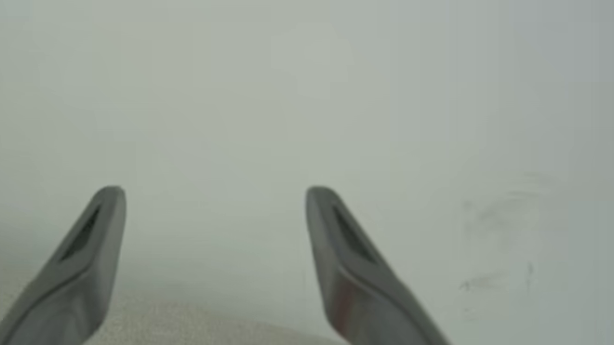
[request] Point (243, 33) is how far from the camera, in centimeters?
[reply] Somewhere near 46.5 centimeters.
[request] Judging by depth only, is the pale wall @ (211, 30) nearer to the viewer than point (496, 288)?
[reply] yes
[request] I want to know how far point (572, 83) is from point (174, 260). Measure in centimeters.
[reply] Close to 47.2 centimeters.
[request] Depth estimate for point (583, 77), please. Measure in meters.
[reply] Close to 0.518 meters.
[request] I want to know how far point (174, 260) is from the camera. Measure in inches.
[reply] Maybe 21.5 inches.
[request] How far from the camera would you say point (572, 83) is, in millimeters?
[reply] Maybe 519 millimeters.
